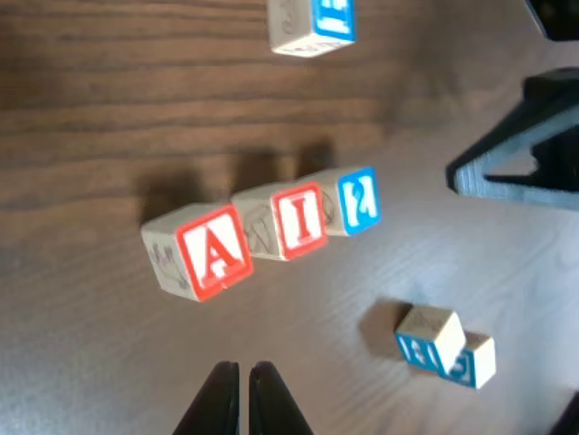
The camera sees the spot at pixel (231, 412) at a depth of 73 millimeters.
In camera coordinates, the spot at pixel (257, 273) has a depth of 228 millimeters.
The spot at pixel (88, 46) has a depth from the camera of 166 millimeters.
